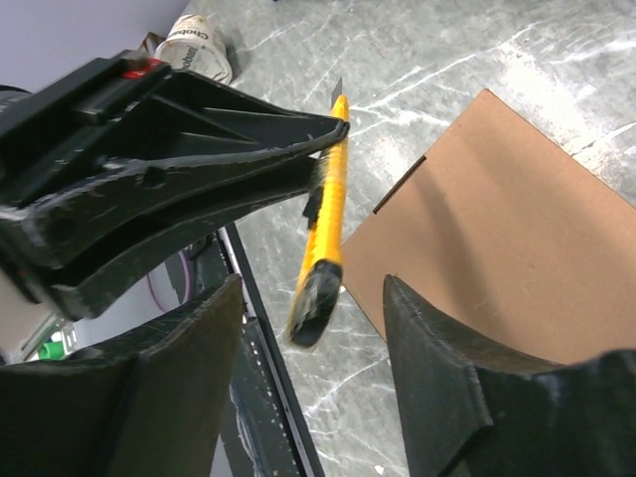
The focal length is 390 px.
The spot at pixel column 71, row 26 is at a depth of 600 mm.
Of the spot at pixel column 52, row 408 and the spot at pixel column 565, row 186, the one in front from the camera's view is the spot at pixel column 52, row 408.
From the lens, the spot at pixel column 231, row 241 is about 523 mm away.
The photo places the spot at pixel column 42, row 274 at a depth of 129 mm.
The estimated depth of the spot at pixel column 303, row 294 from the camera is 122 mm.
